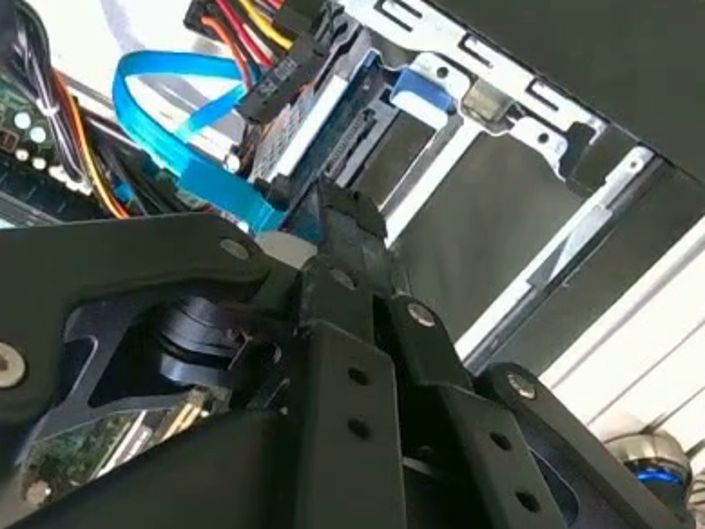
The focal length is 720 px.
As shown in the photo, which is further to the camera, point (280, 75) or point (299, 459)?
point (280, 75)

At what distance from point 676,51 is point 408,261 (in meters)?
0.201

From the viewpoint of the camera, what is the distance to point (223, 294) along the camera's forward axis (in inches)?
4.39

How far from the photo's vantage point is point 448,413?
10.5cm

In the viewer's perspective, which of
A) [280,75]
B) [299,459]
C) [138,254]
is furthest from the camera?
[280,75]

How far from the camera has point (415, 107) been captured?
20.0cm

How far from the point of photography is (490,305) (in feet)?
0.757

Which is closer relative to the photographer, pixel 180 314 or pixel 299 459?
pixel 299 459

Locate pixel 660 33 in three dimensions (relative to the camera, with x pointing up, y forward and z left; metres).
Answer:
(0.057, 0.182, -0.075)

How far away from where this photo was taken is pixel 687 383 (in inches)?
18.53

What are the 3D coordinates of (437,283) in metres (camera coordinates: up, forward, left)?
(-0.009, 0.328, -0.038)

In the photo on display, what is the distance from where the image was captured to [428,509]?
0.091 metres

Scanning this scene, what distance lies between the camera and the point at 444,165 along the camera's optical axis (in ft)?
0.716

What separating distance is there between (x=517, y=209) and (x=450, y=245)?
60 millimetres

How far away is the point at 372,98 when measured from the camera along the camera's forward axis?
0.209 meters

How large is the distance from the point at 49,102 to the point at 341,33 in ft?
0.413

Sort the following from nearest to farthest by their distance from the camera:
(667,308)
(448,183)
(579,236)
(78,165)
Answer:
1. (579,236)
2. (78,165)
3. (448,183)
4. (667,308)

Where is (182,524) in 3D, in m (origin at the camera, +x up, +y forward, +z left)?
(-0.026, 0.070, 0.017)

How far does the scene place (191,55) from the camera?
0.735 feet

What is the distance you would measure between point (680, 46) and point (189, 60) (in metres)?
0.139

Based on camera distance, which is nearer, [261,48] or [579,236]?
[261,48]

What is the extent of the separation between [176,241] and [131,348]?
1.8cm

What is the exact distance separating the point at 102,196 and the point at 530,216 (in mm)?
184
